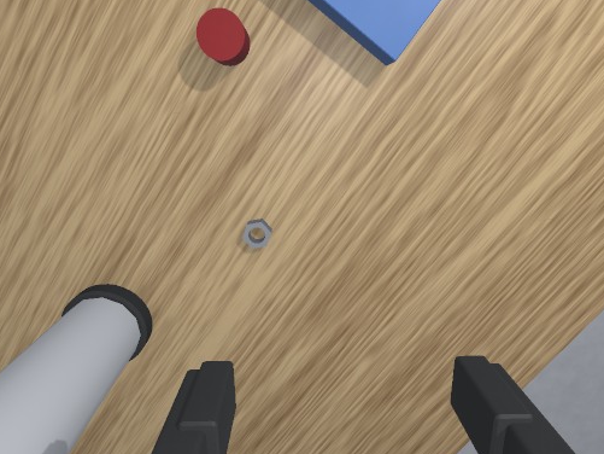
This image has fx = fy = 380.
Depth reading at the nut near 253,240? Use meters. 0.388 m
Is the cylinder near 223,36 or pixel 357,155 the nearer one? The cylinder near 223,36
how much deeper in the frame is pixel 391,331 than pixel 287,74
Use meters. 0.080 m
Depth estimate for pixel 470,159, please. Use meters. 0.376 m
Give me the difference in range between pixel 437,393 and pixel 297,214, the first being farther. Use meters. 0.067 m
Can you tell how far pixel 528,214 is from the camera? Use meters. 0.393 m
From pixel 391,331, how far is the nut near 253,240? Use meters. 0.187 m
